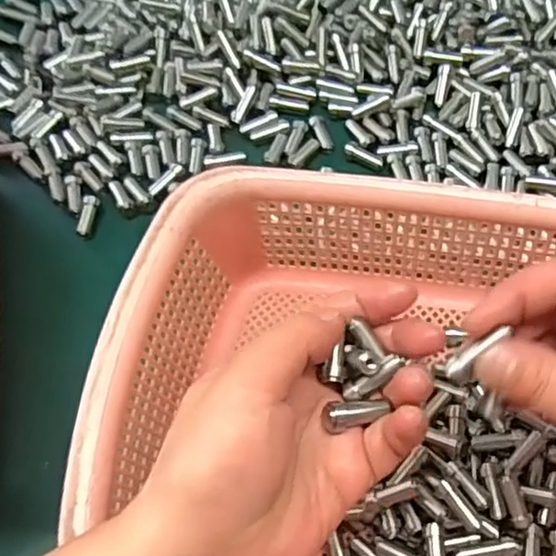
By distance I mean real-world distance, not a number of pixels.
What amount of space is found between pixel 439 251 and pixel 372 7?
0.200m

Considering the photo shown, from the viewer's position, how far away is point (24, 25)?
530mm

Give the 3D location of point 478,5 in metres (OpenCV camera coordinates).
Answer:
(0.143, -0.189, 0.475)

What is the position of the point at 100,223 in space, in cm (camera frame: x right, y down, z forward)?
(-10.8, -3.1, 44.6)

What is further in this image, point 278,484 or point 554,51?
point 554,51

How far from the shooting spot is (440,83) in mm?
455

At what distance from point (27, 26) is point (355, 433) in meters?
0.418

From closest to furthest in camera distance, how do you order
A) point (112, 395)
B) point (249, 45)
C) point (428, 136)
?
point (112, 395) < point (428, 136) < point (249, 45)

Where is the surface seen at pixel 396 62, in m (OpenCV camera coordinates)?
(0.085, -0.146, 0.472)

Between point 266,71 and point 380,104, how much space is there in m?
0.082

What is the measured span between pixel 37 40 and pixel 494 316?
41.9cm

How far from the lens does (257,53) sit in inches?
18.93

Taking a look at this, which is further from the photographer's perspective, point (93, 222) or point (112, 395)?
point (93, 222)

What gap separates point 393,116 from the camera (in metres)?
0.451

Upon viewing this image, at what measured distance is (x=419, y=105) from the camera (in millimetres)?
449

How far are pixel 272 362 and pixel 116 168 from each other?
27.8 centimetres

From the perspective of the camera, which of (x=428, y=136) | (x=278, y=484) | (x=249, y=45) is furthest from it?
(x=249, y=45)

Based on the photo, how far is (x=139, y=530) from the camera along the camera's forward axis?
0.204 metres

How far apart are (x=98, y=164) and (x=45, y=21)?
0.455 ft

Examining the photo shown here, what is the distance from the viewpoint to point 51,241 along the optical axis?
44.8 cm

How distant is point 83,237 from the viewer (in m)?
0.442

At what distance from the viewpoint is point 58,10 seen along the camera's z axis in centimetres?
53.4

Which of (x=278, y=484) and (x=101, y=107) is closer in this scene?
(x=278, y=484)
